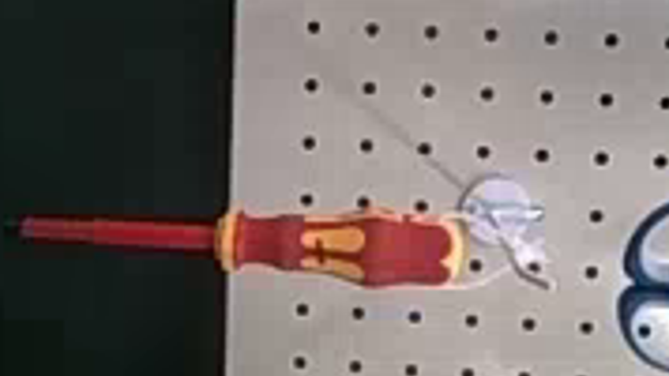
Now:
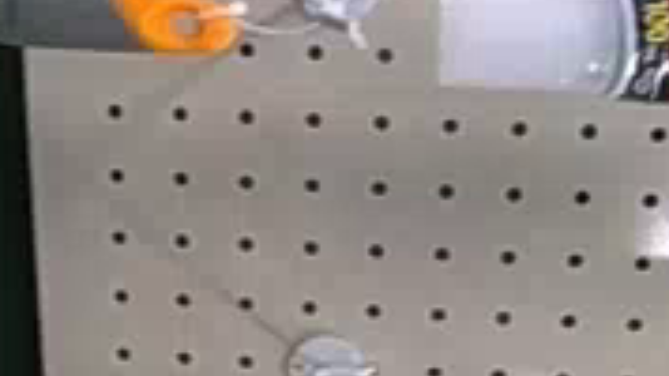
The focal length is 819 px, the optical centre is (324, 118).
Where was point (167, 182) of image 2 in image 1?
[359, 32]
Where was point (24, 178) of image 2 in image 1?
[221, 38]
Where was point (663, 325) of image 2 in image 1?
out of view
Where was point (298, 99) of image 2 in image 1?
out of view
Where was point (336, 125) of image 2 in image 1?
out of view
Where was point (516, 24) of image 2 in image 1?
out of view
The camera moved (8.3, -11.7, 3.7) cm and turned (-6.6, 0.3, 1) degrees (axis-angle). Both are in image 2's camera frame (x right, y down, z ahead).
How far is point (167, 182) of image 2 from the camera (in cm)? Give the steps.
Same point in image 1: (359, 32)
Lens distortion: small
Corrected for the turn = (359, 32) rotated by (6.6, -0.3, -1) degrees = (353, -66)
Shift in y = -66 − 182 = -248 px
Pixels from centre = -66 − 118 = -184 px
Depth = (focal length × move down − pixels from centre × move ahead) / shift = (819 × (-11.7) − (-184) × 3.7) / (-248) = (-9582.3 − (-680.8)) / (-248) = -8901.5 / (-248) = 35.9 cm
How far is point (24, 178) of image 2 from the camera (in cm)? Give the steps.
Same point in image 1: (221, 38)
Lens distortion: small
Corrected for the turn = (221, 38) rotated by (6.6, -0.3, -1) degrees = (212, -57)
Shift in y = -57 − 178 = -235 px
Pixels from centre = -57 − 118 = -175 px
Depth = (focal length × move down − pixels from centre × move ahead) / shift = (819 × (-11.7) − (-175) × 3.7) / (-235) = (-9582.3 − (-647.5)) / (-235) = -8934.8 / (-235) = 38.0 cm
